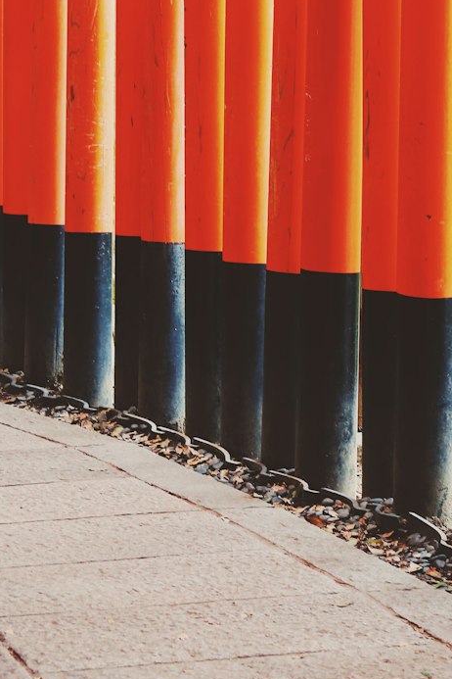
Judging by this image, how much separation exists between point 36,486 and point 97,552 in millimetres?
1046

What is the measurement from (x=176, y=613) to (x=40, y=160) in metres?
4.28

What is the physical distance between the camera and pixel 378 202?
6.37 meters

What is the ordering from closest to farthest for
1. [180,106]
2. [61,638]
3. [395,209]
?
[61,638]
[395,209]
[180,106]

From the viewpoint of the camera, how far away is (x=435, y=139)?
601 centimetres

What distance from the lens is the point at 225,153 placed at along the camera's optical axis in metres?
7.34

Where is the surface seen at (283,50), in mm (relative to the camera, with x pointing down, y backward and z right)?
(-1296, -6763, 258)

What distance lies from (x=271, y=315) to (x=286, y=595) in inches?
79.4

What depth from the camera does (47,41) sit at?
8.65 metres

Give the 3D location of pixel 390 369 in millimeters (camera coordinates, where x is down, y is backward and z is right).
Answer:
(125, -6437, 693)

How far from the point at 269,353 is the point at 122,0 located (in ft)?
7.62

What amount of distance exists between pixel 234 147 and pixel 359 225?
92 centimetres

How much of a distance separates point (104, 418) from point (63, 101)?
6.19 feet

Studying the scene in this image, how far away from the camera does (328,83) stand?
6.51 m

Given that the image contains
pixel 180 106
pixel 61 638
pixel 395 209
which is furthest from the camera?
pixel 180 106

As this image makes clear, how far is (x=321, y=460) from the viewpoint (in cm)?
676

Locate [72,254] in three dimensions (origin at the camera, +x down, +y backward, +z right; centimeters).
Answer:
(-48, -857, -86)

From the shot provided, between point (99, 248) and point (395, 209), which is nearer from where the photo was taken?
point (395, 209)

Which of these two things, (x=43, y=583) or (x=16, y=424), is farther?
(x=16, y=424)

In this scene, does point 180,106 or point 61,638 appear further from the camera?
point 180,106

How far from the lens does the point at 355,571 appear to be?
5.56 metres

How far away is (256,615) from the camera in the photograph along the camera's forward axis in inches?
198

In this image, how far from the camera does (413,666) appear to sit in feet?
15.0
